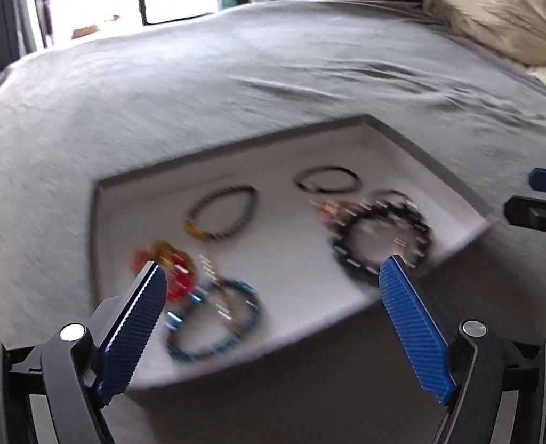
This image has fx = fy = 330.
further back: the surface at (328,251) or the surface at (282,306): the surface at (328,251)
closest between the surface at (385,395) and the surface at (16,77): the surface at (385,395)
lens-to-surface at (158,72) distance: 53.3 centimeters
range to the surface at (229,401): 16.8 centimeters
the surface at (229,401) ↔ the surface at (158,72) distance: 55.5 centimeters
sensor-to-surface at (438,182) distance: 28.5 centimeters
